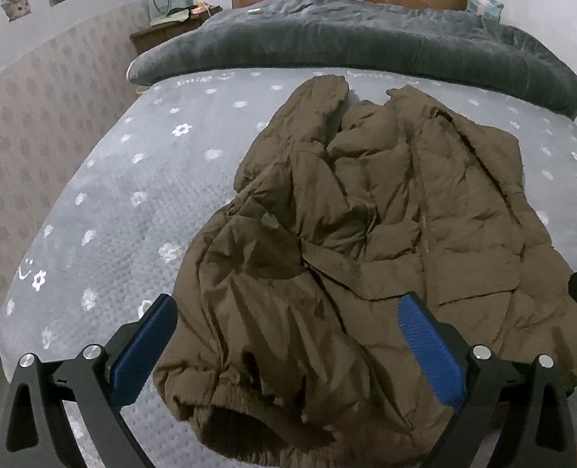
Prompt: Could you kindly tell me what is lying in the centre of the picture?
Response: It is a brown garment that looks like a jacket.

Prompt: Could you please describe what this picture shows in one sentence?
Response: A rumpled brown garment lies on a pale, patterned padded surface with a grey padded edge, and black gripper parts with blue pads are visible in front of it.

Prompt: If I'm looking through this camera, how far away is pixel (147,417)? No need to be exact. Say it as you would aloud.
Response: Twenty-three centimetres.

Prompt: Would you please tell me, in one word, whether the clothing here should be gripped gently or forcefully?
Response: Gently

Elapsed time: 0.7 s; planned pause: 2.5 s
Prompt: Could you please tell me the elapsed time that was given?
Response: 0.7 s

